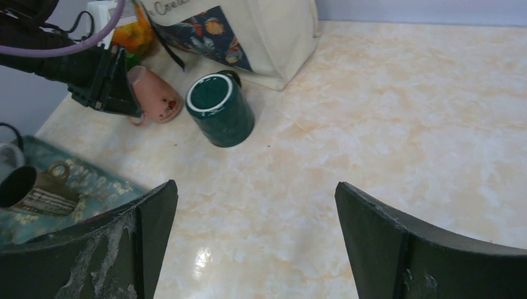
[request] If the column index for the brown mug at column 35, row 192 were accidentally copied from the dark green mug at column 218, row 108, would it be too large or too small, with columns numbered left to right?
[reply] Too large.
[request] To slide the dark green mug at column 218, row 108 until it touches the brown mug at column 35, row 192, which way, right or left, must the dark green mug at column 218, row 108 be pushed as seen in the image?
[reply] Left.
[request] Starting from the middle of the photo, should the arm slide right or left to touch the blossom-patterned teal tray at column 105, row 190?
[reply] Left.
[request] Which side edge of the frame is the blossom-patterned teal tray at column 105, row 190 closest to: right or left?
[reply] Left.
